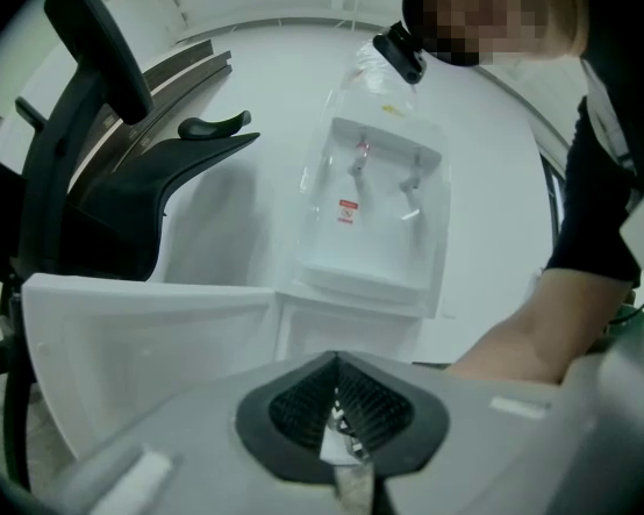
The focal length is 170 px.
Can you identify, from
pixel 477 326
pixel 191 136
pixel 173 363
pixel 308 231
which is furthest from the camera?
pixel 477 326

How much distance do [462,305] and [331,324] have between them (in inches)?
30.55

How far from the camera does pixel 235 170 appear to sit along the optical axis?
2.512ft

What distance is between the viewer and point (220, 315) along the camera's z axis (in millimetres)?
179

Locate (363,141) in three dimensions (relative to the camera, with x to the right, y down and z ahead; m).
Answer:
(0.073, -0.212, 0.284)

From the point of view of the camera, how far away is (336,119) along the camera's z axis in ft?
0.92

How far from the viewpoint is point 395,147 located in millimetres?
290

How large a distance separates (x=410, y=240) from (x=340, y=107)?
291mm

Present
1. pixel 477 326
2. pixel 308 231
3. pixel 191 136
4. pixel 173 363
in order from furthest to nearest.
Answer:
pixel 477 326, pixel 191 136, pixel 308 231, pixel 173 363

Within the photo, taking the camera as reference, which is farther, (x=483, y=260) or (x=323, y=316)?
(x=483, y=260)

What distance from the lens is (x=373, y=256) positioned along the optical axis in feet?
0.97

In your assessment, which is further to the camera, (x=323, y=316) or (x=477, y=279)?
(x=477, y=279)

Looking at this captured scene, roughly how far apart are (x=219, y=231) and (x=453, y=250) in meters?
1.11

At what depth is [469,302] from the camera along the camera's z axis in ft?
2.29

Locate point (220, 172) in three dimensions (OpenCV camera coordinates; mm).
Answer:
(-504, -426, 764)

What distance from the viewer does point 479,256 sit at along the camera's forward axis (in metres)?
0.72

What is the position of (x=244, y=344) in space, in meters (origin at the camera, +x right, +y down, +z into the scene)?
(-0.109, 0.121, 0.219)

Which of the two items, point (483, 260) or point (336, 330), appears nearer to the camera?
point (336, 330)

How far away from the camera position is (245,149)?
0.78 m

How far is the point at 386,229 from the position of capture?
0.30m

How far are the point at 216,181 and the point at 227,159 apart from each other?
0.421 ft

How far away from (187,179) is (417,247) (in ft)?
1.78

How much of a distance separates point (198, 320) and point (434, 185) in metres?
0.43
